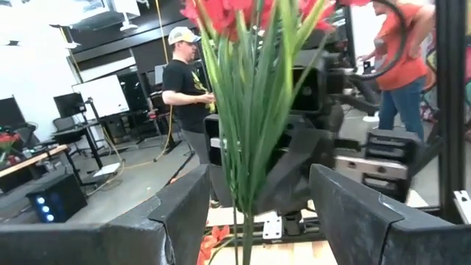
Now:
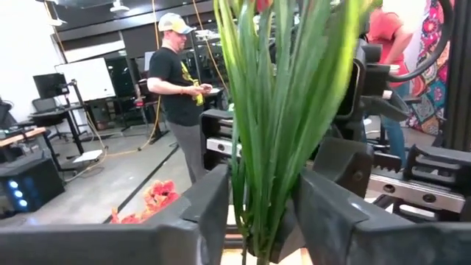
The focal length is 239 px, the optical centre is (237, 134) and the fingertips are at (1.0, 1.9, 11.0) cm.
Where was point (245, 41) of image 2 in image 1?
[222, 66]
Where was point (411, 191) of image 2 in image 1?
[367, 166]
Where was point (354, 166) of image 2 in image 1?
[319, 149]
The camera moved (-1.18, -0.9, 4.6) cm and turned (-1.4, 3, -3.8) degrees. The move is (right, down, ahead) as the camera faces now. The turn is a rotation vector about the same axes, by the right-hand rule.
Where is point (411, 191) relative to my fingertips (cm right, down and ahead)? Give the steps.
Match in image 1: (367, 166)
Lens distortion: small
Without the rotation = (367, 166) rotated by (1.4, -3, 3.8) degrees = (349, 167)
Parallax in x = 349 - 411 = -62 px
Pixels from centre = 349 - 237 = 112 px
Depth = (focal length * move right - pixels from centre * move ahead) / parallax = (239 * (-1.18) - 112 * 4.6) / (-62) = (-282.02 - 515.2) / (-62) = -797.22 / (-62) = 12.9 cm
Right of the camera = (x - centre x) * depth / focal length = (411 - 237) * 12.9 / 239 = 9.4 cm
Down from the camera = (y - centre y) * depth / focal length = (191 - 134) * 12.9 / 239 = 3.1 cm
From the fingertips = (right, down, depth) - fingertips = (9.4, 3.1, 12.9) - (1.0, 1.9, 11.0) = (8.4, 1.2, 1.9) cm
Between the fingers? no
